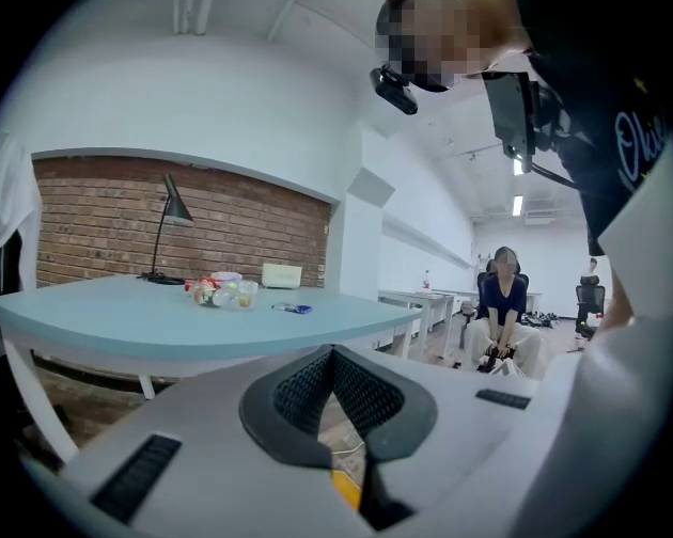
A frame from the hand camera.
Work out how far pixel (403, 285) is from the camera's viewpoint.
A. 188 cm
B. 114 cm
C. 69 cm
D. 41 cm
A. 188 cm

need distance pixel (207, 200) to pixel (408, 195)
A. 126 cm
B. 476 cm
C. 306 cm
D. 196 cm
D. 196 cm

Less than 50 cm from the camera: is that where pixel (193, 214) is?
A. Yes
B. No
B. No

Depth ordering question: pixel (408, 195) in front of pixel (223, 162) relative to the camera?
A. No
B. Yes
A. No

